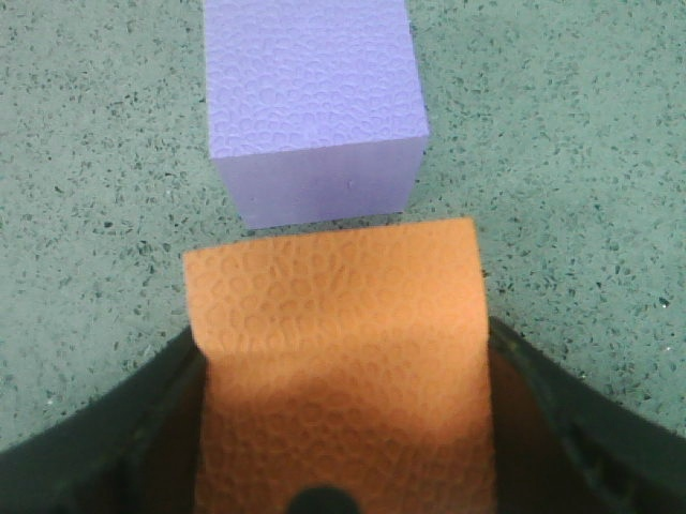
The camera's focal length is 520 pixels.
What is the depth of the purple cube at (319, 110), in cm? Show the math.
Physical size ≈ 6.1 cm
Edges: (209, 114), (424, 108)
Size in pixels = √((424 − 209)² + (114 − 108)²) = 215 px
Distance = focal length × physical size ÷ size in pixels = 520 × 6.1 ÷ 215 = 14.8 cm
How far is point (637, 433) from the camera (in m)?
0.07
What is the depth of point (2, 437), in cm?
17.7
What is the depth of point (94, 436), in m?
0.07
